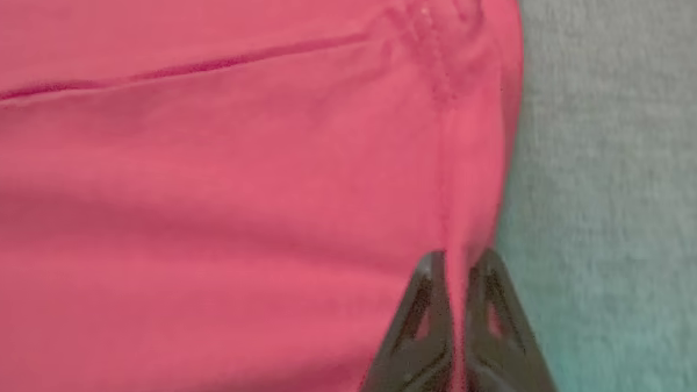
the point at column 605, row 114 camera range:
12.8 cm.
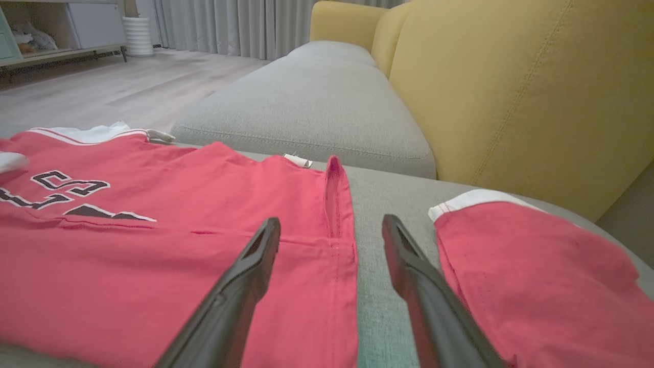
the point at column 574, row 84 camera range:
33.0 cm.
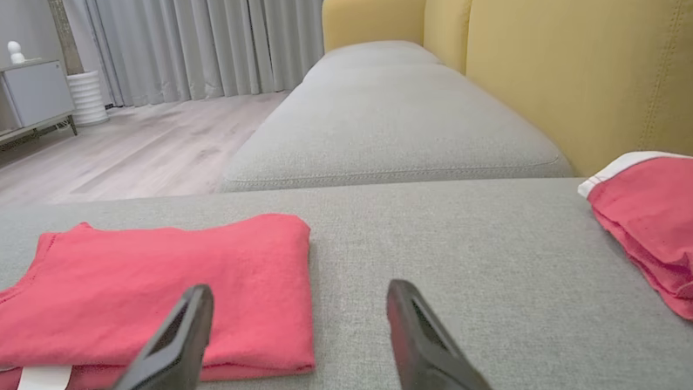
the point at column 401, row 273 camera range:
29.4 cm.
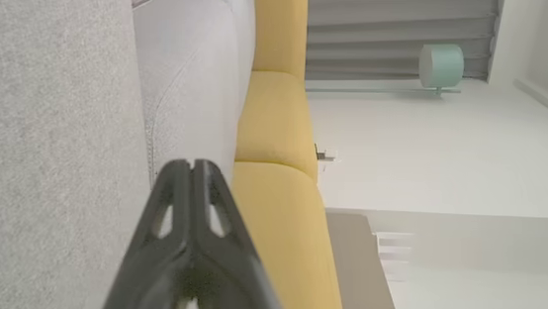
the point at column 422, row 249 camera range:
220.4 cm.
